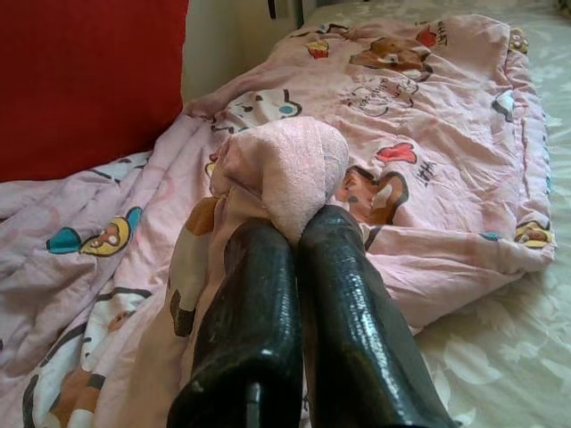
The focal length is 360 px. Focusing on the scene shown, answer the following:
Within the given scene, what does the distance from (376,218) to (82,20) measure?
46.4 cm

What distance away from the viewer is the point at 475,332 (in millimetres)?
369

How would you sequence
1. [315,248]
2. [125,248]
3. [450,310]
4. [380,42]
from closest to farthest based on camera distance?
[315,248]
[450,310]
[125,248]
[380,42]

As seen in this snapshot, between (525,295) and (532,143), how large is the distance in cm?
28.5

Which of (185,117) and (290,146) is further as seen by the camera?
(185,117)

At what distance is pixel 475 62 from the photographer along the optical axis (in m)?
0.751

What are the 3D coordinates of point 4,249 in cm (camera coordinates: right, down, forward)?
(-32.5, 4.5, 41.5)

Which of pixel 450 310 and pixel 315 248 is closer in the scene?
pixel 315 248

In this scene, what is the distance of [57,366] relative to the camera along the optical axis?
0.366m

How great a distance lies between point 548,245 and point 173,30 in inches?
25.75

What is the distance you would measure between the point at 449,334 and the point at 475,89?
528mm

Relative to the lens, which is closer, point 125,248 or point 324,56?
point 125,248

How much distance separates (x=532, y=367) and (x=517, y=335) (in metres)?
0.032

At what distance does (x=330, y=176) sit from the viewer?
0.297ft

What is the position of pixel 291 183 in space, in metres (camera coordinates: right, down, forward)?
(0.002, -0.006, 0.083)

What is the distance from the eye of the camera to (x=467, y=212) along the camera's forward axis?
462 mm

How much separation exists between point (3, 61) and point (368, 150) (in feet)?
1.633

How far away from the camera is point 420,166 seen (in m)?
0.531

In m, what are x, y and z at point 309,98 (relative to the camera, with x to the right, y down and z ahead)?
(0.056, -0.237, 0.747)

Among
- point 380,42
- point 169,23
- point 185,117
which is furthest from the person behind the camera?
point 380,42

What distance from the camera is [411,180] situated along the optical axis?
503mm

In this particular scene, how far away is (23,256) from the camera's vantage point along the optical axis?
0.413m

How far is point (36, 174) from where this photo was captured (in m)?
0.529
